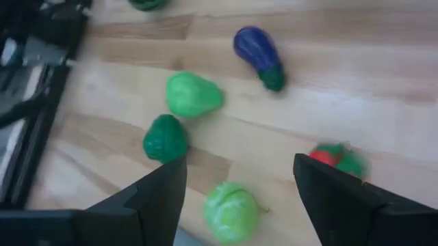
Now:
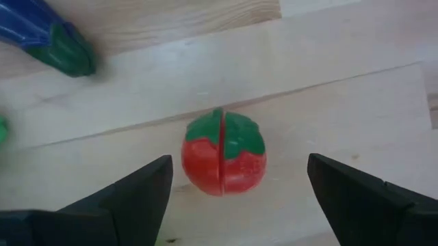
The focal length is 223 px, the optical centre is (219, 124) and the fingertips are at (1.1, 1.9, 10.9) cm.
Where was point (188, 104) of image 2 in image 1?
[324, 133]
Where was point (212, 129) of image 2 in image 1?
[334, 151]
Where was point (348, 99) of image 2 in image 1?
out of view
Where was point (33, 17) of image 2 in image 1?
[268, 55]
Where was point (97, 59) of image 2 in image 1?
[283, 85]
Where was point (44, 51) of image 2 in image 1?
[264, 73]
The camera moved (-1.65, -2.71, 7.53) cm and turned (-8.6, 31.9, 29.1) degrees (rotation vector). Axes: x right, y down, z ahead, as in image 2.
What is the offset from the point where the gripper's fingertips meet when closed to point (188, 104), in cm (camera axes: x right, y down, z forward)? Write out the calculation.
In image 1: (324, 133)
Lens distortion: small
Without the rotation = (324, 133) rotated by (8.6, -31.9, -29.1) degrees = (182, 82)
Disparity in y = 82 - 104 = -22 px
Pixels from centre = 82 - 124 = -42 px
Depth = (focal length × move down - pixels from centre × move ahead) / disparity = (223 × (-2.71) - (-42) × 7.53) / (-22) = (-604.33 - (-316.26)) / (-22) = -288.07 / (-22) = 13.1 cm
Right of the camera = (x - centre x) × depth / focal length = (188 - 219) × 13.1 / 223 = -1.8 cm
Down from the camera = (y - centre y) × depth / focal length = (104 - 124) × 13.1 / 223 = -1.2 cm
From the fingertips = (right, down, depth) - fingertips = (-1.8, -1.2, 13.1) - (1.1, 1.9, 10.9) = (-2.9, -3.1, 2.2) cm
Would the fingertips close on that exact spot? no
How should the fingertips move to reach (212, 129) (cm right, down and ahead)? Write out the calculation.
In image 1: (334, 151)
Lens distortion: small
Without the rotation = (334, 151) rotated by (8.6, -31.9, -29.1) degrees = (196, 93)
Disparity in y = 93 - 129 = -36 px
Pixels from centre = 93 - 124 = -31 px
Depth = (focal length × move down - pixels from centre × move ahead) / disparity = (223 × (-2.71) - (-31) × 7.53) / (-36) = (-604.33 - (-233.43)) / (-36) = -370.9 / (-36) = 10.3 cm
Right of the camera = (x - centre x) × depth / focal length = (212 - 219) × 10.3 / 223 = -0.3 cm
Down from the camera = (y - centre y) × depth / focal length = (129 - 124) × 10.3 / 223 = 0.2 cm
From the fingertips = (right, down, depth) - fingertips = (-0.3, 0.2, 10.3) - (1.1, 1.9, 10.9) = (-1.4, -1.7, -0.6) cm
Would the fingertips close on that exact spot? maybe
